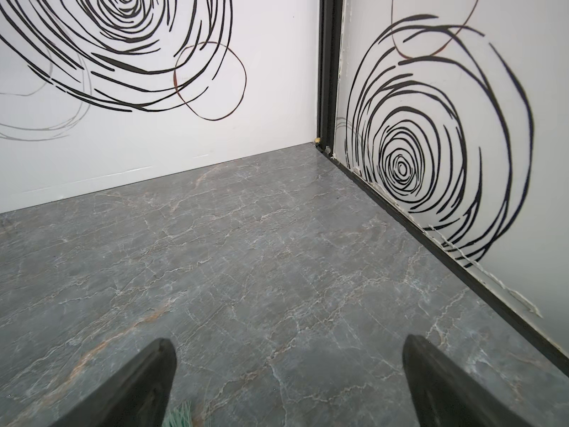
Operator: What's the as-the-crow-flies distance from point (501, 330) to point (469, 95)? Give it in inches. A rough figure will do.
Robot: 8 in
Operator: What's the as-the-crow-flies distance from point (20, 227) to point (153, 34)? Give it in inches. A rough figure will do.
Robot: 13 in
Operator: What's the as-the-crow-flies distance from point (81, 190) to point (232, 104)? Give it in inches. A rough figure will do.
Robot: 12 in
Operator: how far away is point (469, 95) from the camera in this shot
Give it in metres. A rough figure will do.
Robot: 0.24 m
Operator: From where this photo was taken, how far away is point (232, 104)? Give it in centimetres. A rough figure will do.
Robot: 45 cm
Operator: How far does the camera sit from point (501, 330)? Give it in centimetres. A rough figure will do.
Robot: 19 cm
